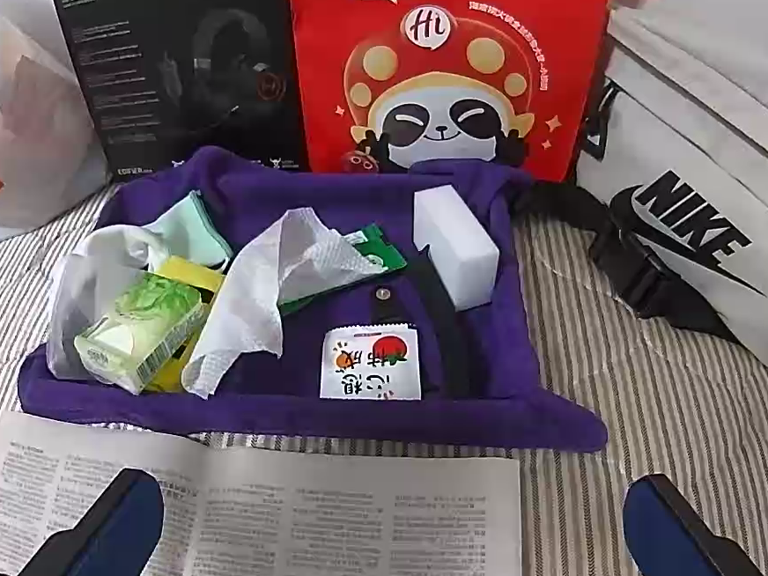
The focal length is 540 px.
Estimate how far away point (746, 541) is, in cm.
27.6
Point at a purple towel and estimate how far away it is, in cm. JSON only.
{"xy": [248, 203], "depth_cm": 43.9}
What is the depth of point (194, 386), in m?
0.30
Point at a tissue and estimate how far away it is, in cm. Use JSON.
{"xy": [297, 259], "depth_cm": 36.8}
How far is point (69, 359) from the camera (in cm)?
32.6
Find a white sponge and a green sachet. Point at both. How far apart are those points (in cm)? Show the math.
White sponge: at (444, 224), depth ≈ 36.5 cm
Green sachet: at (155, 314), depth ≈ 31.3 cm
Offset in the image plane ≈ 19.2 cm
Depth offset = 36.5 − 31.3 = 5.2 cm
Distance = √(offset in the image plane² + depth offset²) = √(19.2² + 5.2²) = 19.9 cm
